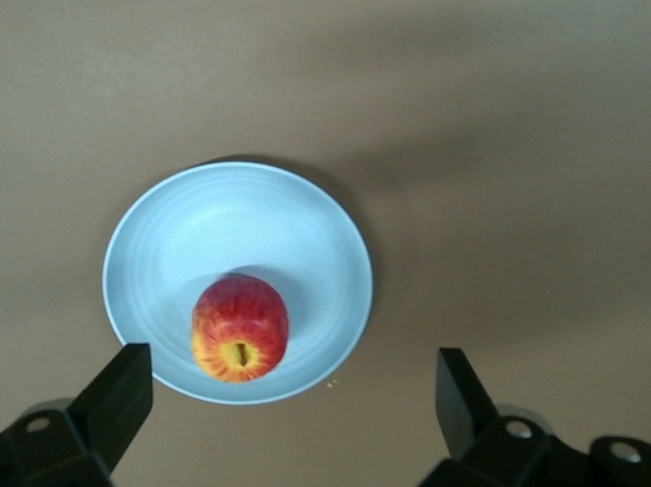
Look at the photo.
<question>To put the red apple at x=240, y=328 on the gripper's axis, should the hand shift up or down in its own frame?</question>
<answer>Move the gripper down.</answer>
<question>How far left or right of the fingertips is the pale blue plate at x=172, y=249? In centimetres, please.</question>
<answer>10.7 cm left, approximately.</answer>
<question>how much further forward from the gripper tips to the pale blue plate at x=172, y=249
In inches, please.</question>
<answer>8.0 in along the approach axis.</answer>
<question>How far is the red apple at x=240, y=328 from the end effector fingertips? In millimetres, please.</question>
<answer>167 mm.</answer>
